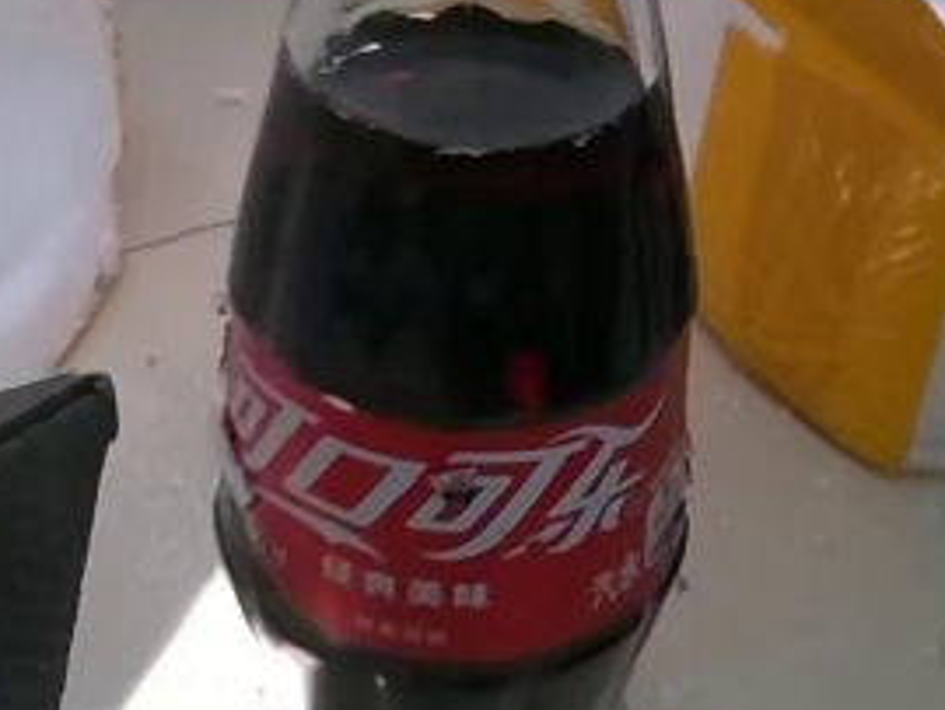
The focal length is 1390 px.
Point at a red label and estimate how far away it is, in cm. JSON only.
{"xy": [414, 540], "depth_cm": 14.7}
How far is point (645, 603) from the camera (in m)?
0.167
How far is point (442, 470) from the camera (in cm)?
14.1
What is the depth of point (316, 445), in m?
0.145
